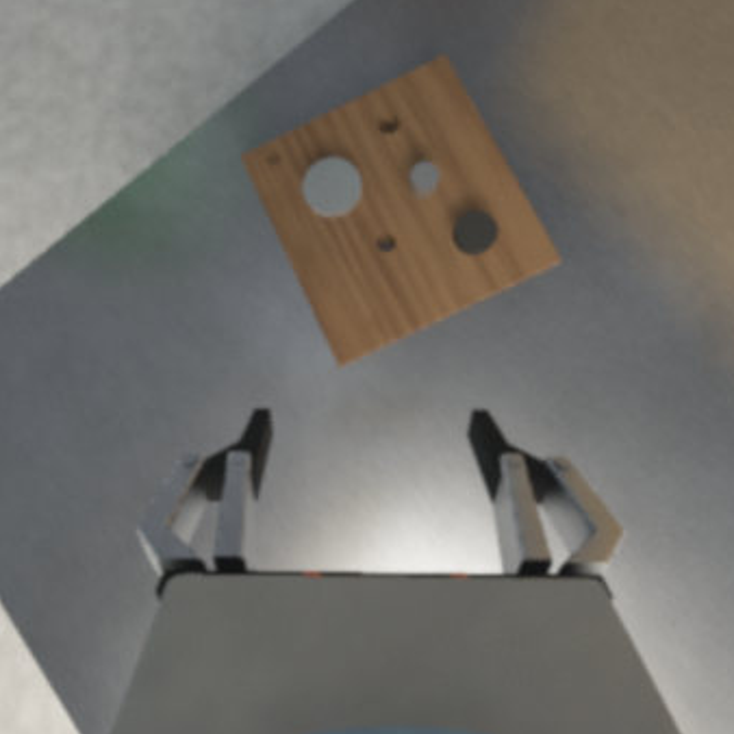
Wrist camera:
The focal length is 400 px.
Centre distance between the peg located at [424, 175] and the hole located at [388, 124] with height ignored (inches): 2.4 inches
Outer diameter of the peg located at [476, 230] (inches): 1.3 inches
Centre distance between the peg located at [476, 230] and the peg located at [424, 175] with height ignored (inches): 2.3 inches
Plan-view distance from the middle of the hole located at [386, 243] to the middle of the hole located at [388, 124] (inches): 4.1 inches
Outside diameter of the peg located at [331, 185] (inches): 1.9 inches
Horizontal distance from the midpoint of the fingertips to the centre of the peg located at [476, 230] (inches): 6.1 inches
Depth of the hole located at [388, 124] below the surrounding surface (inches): 0.4 inches
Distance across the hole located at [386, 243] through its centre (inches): 0.6 inches
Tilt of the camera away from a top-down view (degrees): 2 degrees
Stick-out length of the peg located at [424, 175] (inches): 0.6 inches
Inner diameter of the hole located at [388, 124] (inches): 0.7 inches
